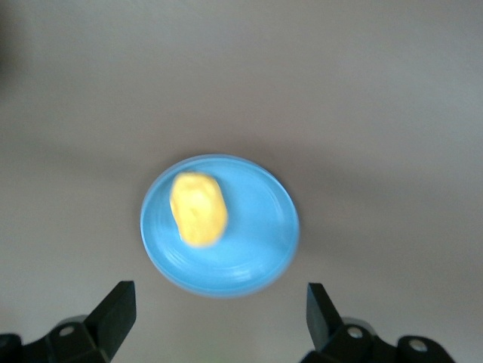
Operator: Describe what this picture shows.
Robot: A slightly blurry yellow, rounded object sits on a round blue plate on a plain grey surface, with two black gripper fingers at the bottom edge.
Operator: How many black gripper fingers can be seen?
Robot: Two gripper fingers
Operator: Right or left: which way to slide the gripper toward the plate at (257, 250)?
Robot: Going by the photo, right.
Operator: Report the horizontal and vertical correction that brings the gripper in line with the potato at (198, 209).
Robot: Roughly 37 millimetres left and 12 millimetres up.
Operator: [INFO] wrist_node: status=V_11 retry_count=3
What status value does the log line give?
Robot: The log line gives the status as V_11.
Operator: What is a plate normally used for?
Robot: It is normally used for holding or serving food.
